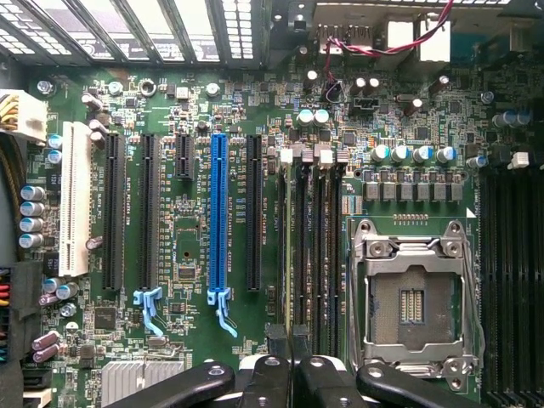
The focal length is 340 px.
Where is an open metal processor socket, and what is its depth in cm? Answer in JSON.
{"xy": [412, 302], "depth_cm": 20.1}
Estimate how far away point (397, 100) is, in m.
0.208
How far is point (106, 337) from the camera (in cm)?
19.7
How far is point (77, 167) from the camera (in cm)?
18.9
